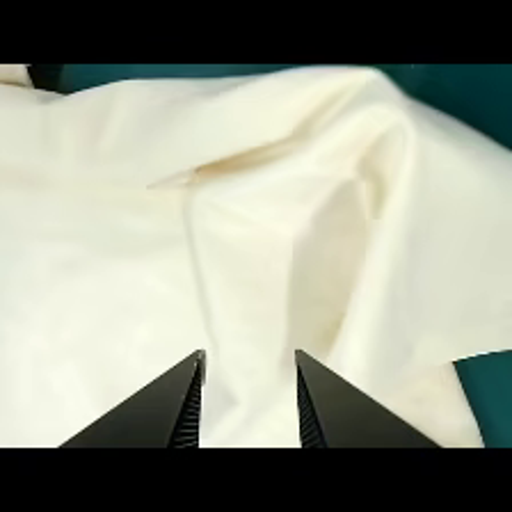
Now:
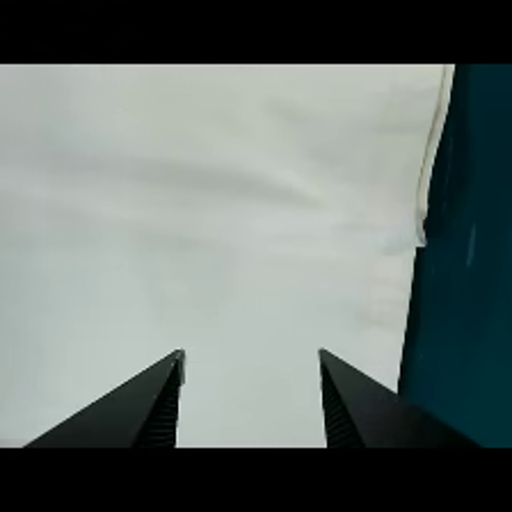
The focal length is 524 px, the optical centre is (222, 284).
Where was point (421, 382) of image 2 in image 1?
out of view
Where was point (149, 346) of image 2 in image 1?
out of view
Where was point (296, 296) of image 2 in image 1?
out of view
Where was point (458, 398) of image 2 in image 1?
out of view
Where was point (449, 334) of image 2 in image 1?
out of view
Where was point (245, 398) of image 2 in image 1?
out of view
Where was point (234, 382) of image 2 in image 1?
out of view
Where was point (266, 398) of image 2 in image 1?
out of view
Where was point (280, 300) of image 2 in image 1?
out of view
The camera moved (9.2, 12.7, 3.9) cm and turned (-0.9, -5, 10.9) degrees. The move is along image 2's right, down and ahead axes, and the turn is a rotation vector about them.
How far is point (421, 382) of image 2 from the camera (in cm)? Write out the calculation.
Match in image 1: out of view, so can't triangulate
Depth by eye ≈ 29.7 cm
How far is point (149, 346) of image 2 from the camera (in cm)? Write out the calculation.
Match in image 1: out of view, so can't triangulate
Depth by eye ≈ 34.1 cm
